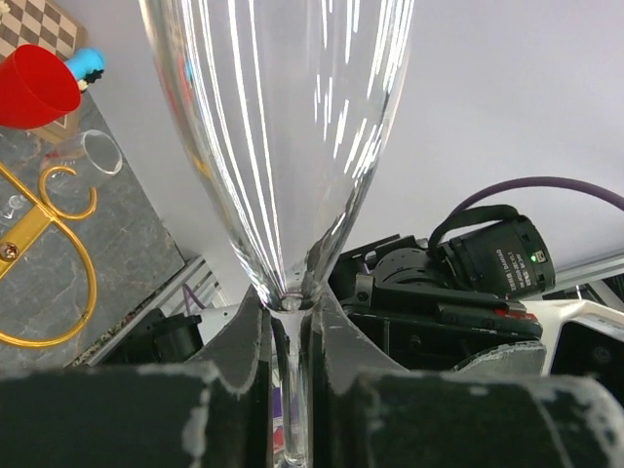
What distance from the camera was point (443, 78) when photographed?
704mm

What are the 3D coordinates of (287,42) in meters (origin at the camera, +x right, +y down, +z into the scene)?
(-0.005, -0.040, 0.088)

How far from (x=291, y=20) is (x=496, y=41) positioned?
2.308 feet

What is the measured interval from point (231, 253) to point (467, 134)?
0.53 metres

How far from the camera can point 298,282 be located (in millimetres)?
111

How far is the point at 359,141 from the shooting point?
0.10 metres

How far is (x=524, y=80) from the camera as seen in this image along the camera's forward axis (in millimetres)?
681

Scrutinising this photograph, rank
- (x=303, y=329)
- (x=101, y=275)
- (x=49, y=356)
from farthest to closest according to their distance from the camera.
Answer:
(x=101, y=275)
(x=49, y=356)
(x=303, y=329)

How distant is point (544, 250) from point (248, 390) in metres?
0.27

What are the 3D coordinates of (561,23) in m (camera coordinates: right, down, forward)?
(0.376, -0.318, 0.646)

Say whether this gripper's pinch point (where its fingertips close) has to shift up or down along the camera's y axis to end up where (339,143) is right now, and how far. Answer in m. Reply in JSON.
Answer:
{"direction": "up", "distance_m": 0.040}

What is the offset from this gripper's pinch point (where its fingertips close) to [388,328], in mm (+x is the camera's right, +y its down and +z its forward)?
(45, 28, 64)

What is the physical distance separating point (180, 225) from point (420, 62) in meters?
0.56

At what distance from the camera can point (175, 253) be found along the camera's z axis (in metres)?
0.85

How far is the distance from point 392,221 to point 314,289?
0.70 meters

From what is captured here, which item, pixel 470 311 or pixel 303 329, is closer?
pixel 303 329

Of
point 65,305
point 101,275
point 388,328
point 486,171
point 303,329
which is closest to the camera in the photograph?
point 303,329

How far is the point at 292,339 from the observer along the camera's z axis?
120 millimetres

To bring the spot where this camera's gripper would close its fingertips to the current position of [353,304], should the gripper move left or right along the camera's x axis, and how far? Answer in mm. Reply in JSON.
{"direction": "right", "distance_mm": 29}

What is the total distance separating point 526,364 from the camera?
203mm

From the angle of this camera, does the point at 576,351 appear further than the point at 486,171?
No

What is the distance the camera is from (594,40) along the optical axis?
644mm

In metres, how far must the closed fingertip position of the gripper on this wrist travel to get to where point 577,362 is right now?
0.17

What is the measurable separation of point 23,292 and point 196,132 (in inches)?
22.45

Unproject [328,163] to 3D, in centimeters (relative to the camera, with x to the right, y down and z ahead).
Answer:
(0.4, -1.7, 10.1)

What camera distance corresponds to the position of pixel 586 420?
0.104 ft

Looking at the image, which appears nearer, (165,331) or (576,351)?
(576,351)
